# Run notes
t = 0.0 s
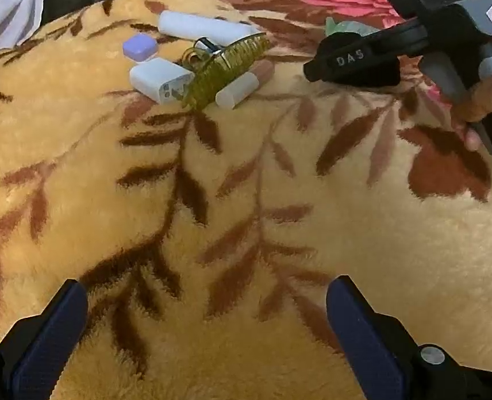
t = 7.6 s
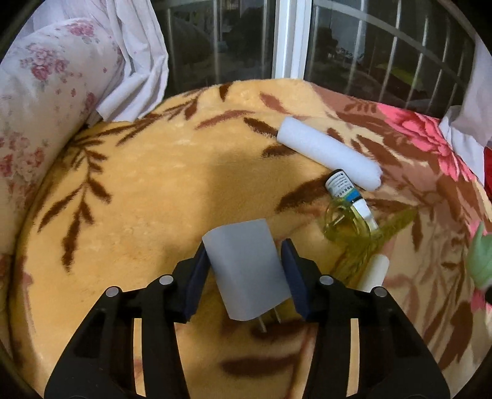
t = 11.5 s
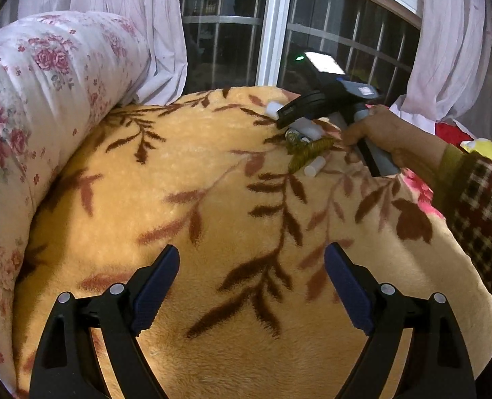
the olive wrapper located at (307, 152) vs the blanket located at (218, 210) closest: the blanket
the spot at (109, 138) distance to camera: 0.28 m
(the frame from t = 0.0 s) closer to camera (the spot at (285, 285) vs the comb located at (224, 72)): the spot at (285, 285)
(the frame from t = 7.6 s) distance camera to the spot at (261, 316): 0.10 m
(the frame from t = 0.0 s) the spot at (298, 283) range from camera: 0.18 m
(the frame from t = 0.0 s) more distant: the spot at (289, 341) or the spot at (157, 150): the spot at (157, 150)
